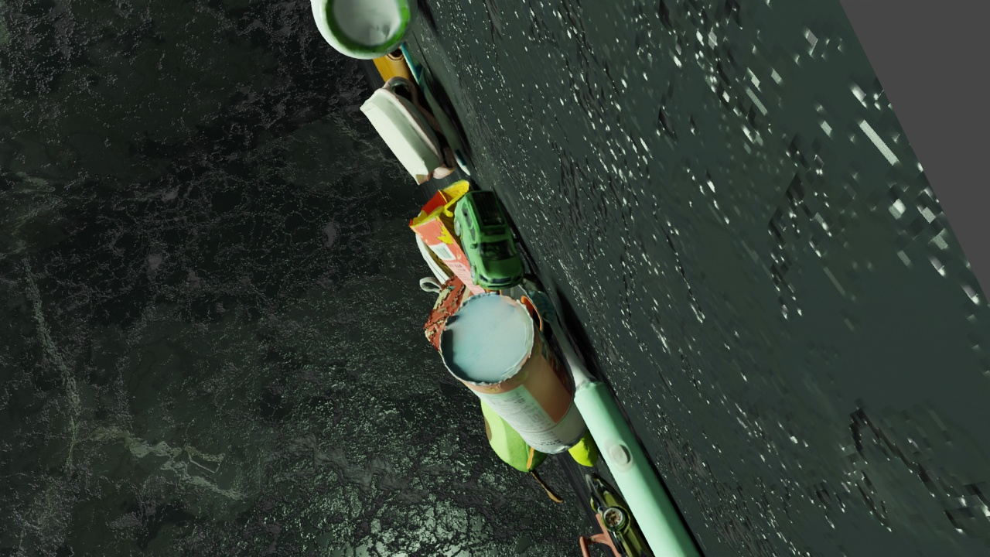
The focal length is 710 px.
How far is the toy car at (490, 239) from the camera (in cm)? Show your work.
Opposite edges: (471, 191), (504, 289)
Physical span across the view ~ 8.4 cm
Span in the image = sqrt((504 - 471)**2 + (289 - 191)**2) = 103 px
Distance from the camera = focal length * physical span / span in the image = 710 * 8.4 / 103 = 57.9 cm
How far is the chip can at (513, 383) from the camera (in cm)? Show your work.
Opposite edges: (468, 298), (557, 454)
Physical span across the view ~ 14.4 cm
Span in the image = sqrt((557 - 468)**2 + (454 - 298)**2) = 180 px
Distance from the camera = focal length * physical span / span in the image = 710 * 14.4 / 180 = 56.8 cm
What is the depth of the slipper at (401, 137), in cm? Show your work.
Opposite edges: (379, 87), (445, 176)
Physical span across the view ~ 11.0 cm
Span in the image = sqrt((445 - 379)**2 + (176 - 87)**2) = 111 px
Distance from the camera = focal length * physical span / span in the image = 710 * 11.0 / 111 = 70.4 cm
